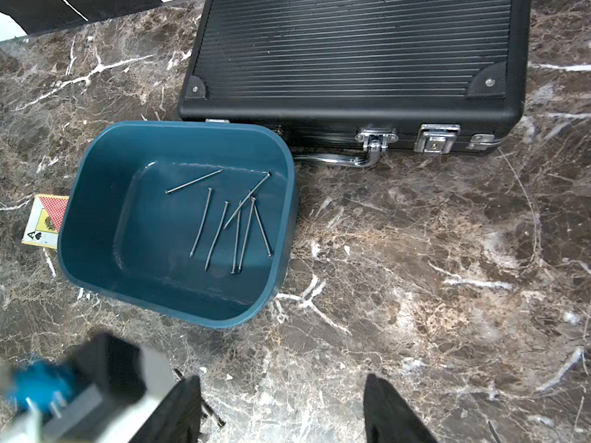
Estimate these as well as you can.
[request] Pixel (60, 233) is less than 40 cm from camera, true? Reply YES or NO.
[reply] YES
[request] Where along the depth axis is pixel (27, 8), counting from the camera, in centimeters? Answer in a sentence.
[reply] From the look of it, pixel (27, 8) is 47.5 cm from the camera.
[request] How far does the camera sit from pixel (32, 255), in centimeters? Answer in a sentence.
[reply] From the look of it, pixel (32, 255) is 37.7 cm from the camera.
